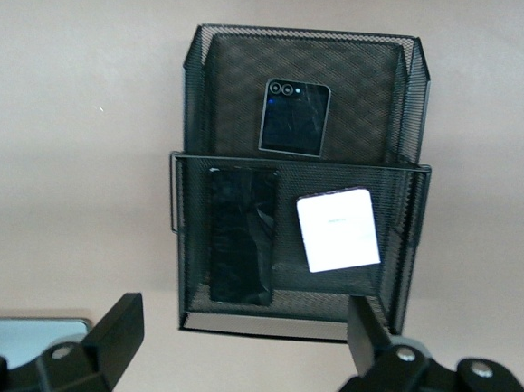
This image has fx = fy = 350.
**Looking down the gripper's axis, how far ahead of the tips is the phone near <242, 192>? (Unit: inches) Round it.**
~9 inches

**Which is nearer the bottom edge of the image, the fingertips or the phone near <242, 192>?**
the fingertips

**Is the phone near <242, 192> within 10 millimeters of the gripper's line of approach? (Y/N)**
N

